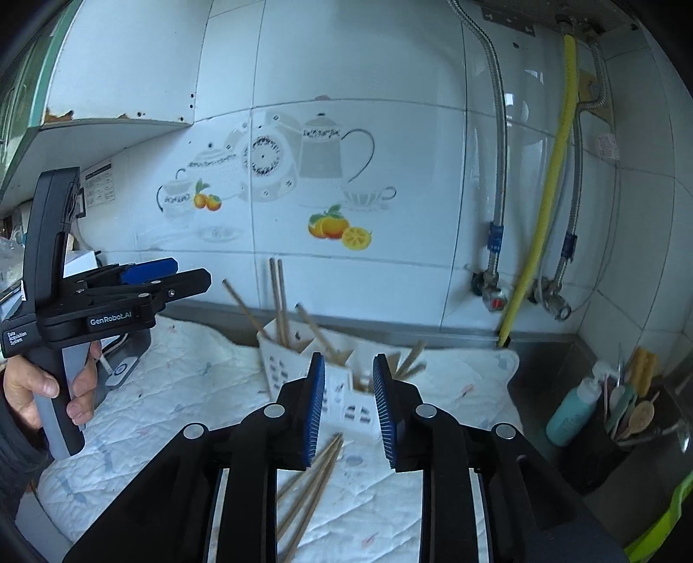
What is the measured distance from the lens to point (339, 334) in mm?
367

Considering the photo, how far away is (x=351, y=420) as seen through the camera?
1.117 ft

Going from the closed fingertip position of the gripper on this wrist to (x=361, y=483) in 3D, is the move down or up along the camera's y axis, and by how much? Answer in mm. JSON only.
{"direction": "down", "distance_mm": 213}

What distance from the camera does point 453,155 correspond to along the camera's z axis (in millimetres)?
325

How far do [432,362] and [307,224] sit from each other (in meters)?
0.308

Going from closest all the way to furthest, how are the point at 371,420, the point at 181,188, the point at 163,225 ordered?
the point at 371,420 < the point at 181,188 < the point at 163,225

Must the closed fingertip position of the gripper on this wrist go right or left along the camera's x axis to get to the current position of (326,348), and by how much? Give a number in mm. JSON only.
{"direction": "left", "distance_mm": 28}

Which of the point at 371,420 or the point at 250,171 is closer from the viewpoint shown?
the point at 371,420

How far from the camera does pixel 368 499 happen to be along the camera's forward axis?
0.264 meters

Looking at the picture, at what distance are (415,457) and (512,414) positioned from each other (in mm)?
448

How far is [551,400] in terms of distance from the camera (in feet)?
1.296

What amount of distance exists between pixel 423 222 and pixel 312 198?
0.565ft

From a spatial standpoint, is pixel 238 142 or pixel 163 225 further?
pixel 163 225

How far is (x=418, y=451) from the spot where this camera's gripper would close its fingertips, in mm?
67

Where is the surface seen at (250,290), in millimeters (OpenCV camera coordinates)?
(-177, -6, 472)

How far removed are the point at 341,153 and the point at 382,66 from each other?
0.515 feet

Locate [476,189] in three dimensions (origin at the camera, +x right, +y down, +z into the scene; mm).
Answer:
(194, -155, 340)

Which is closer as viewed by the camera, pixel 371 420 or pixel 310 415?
pixel 310 415

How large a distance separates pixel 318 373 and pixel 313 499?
0.906 feet

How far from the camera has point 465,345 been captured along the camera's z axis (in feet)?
1.381

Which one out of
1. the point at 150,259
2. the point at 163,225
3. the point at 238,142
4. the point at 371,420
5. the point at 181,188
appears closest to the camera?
the point at 371,420

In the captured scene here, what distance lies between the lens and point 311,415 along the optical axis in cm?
8.0

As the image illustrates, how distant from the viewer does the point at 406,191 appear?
1.183 ft

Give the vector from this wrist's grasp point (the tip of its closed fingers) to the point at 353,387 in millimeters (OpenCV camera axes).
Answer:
(9, 83, 198)

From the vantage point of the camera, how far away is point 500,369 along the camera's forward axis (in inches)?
16.33

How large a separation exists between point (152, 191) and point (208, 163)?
0.163m

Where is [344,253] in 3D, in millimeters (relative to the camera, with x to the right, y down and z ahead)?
(-2, -63, 416)
